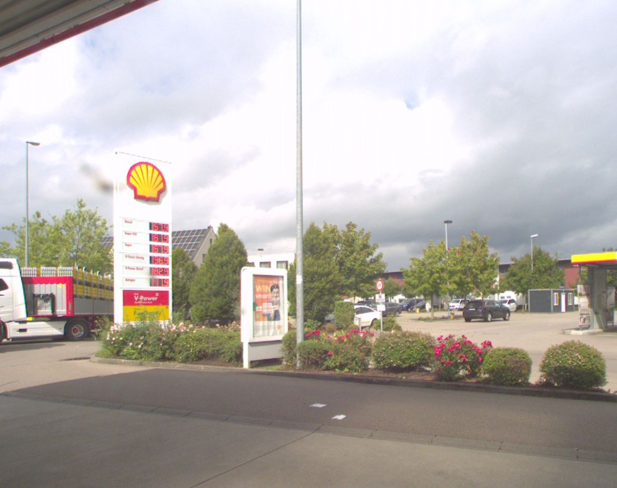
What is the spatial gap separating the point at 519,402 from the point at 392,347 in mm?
3220

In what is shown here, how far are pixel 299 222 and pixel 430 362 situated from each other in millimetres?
4707

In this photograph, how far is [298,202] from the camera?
492 inches

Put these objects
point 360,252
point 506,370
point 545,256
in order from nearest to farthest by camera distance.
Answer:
point 506,370, point 360,252, point 545,256

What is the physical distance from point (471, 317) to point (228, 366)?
84.3 ft

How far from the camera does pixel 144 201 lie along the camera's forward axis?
1813 cm

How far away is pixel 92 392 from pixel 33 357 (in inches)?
408

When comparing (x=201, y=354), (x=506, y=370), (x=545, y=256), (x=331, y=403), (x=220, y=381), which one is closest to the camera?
(x=331, y=403)

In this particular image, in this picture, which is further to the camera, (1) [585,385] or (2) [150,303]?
(2) [150,303]

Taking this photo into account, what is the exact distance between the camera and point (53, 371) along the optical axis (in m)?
13.2

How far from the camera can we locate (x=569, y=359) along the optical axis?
7952mm

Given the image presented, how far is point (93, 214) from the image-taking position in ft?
215

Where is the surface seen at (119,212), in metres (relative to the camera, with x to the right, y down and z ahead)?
(-6.53, -1.02, 17.43)

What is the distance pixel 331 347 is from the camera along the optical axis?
1172 centimetres

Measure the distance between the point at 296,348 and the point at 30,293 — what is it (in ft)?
55.2

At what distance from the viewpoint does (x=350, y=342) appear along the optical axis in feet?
36.9

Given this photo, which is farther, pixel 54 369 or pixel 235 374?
pixel 54 369

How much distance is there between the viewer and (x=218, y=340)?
548 inches

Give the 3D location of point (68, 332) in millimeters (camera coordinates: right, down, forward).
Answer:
(-11748, 4294, 24023)

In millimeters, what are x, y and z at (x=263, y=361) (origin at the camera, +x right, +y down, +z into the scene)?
(-1344, 3456, 14357)

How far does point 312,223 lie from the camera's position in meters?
27.6

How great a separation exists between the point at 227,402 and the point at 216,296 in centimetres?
2520

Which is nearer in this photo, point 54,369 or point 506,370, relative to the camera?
point 506,370
